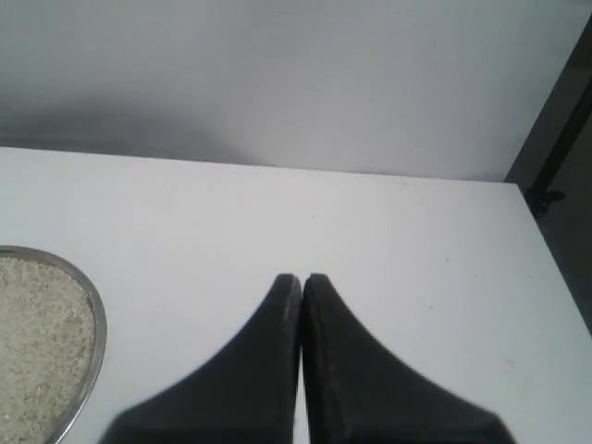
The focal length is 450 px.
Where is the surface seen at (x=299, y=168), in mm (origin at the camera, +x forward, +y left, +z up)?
(591, -5, 45)

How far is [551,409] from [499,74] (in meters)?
0.333

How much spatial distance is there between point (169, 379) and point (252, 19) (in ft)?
1.191

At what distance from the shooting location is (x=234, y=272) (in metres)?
0.456

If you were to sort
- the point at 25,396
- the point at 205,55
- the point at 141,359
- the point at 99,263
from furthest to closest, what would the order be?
the point at 205,55, the point at 99,263, the point at 141,359, the point at 25,396

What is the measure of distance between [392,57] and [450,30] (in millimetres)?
63

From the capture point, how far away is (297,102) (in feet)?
1.796

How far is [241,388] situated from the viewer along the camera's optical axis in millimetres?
65

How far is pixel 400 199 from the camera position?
556 mm

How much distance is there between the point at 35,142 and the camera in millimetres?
652

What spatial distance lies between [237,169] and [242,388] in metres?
0.524

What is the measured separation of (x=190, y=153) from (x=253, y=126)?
0.108 m

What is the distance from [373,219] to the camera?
1.726 feet

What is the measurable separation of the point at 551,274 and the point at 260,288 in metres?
0.305

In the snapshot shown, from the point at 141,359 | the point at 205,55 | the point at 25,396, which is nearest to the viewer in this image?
the point at 25,396

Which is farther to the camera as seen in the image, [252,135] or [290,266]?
[252,135]

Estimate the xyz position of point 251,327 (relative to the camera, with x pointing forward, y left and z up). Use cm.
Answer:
(9.2, 0.9, -2.5)

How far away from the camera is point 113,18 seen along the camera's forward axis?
509 millimetres

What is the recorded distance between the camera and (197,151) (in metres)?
0.623

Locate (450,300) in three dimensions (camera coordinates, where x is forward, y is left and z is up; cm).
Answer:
(44.8, -15.1, -9.5)

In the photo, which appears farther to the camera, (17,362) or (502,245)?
(502,245)

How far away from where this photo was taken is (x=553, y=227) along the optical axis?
25.87 inches

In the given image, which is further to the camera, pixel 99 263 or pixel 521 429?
pixel 99 263
